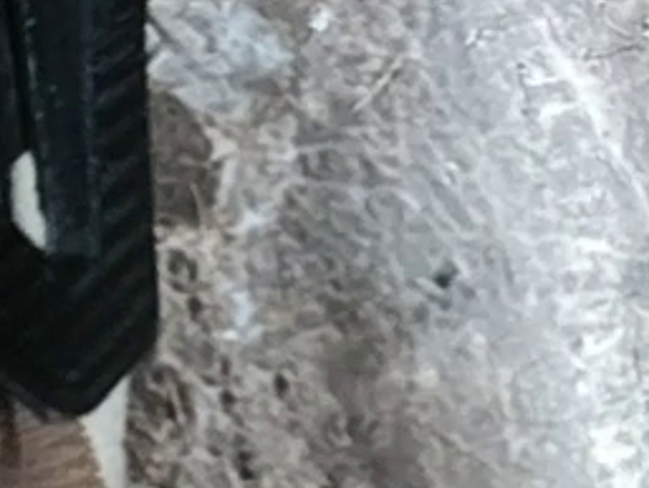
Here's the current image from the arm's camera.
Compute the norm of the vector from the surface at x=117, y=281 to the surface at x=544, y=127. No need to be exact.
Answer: About 0.05 metres.
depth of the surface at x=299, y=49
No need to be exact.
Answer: About 0.10 metres.
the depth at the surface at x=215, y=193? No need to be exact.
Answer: About 0.10 metres.
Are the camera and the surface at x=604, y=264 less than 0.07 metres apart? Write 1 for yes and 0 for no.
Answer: 0
